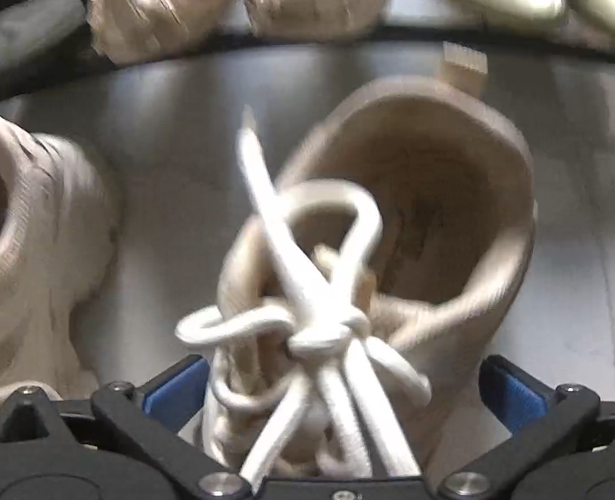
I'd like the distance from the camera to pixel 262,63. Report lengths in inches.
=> 9.6 in
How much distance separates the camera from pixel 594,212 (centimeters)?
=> 20.5 cm
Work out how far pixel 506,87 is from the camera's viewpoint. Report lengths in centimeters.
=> 23.4 cm
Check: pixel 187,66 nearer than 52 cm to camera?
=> yes
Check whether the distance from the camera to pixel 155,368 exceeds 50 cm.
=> no
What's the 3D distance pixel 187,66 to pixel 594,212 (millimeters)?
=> 266 mm
